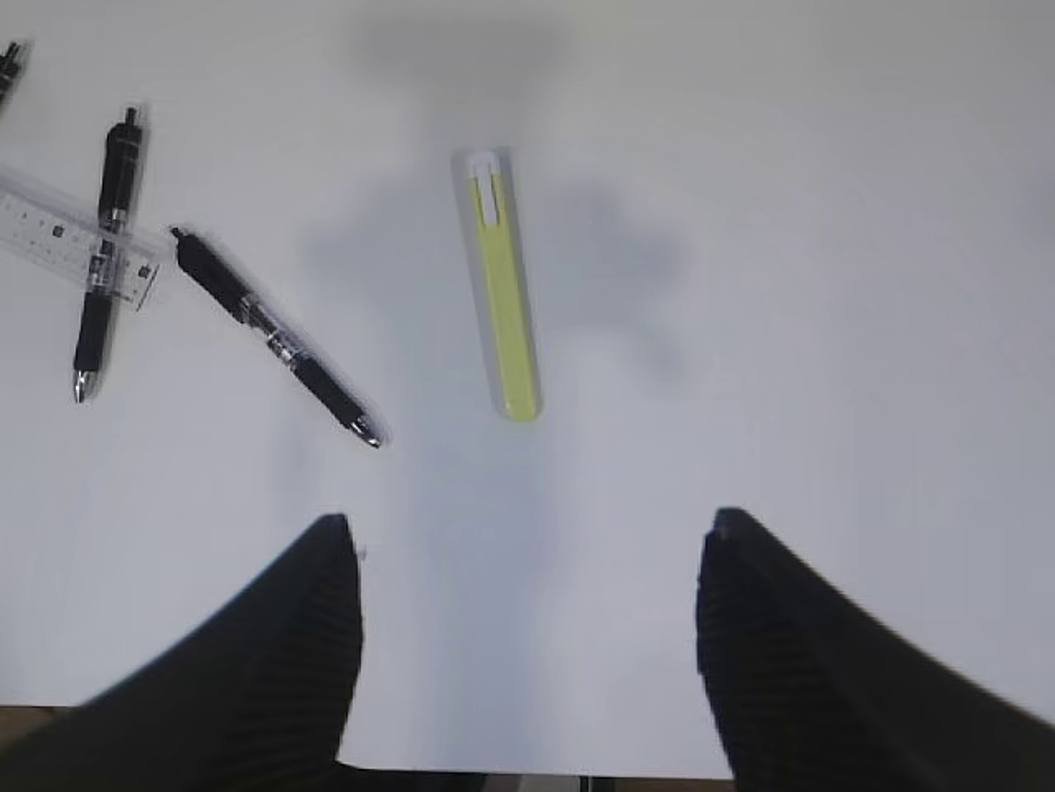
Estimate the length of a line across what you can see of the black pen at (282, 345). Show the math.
True size ~ 14.0 cm
Opposite edges: (178, 241), (379, 443)
Apparent size = sqrt((379 - 178)**2 + (443 - 241)**2) = 285 px
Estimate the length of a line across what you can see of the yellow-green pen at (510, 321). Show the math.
True size ~ 12.7 cm
Opposite edges: (484, 152), (526, 421)
Apparent size = sqrt((526 - 484)**2 + (421 - 152)**2) = 272 px
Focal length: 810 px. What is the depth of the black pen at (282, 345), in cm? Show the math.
Depth = focal length * true size / apparent size = 810 * 14.0 / 285 = 39.8 cm
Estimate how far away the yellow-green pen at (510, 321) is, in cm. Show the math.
Depth = focal length * true size / apparent size = 810 * 12.7 / 272 = 37.8 cm
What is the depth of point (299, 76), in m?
0.403
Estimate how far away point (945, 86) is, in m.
0.368
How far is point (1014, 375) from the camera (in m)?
0.357
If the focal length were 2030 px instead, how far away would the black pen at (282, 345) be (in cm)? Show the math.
Depth = focal length * true size / apparent size = 2030 * 14.0 / 285 = 99.7 cm
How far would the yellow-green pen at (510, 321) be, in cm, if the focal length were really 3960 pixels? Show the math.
Depth = focal length * true size / apparent size = 3960 * 12.7 / 272 = 184.9 cm
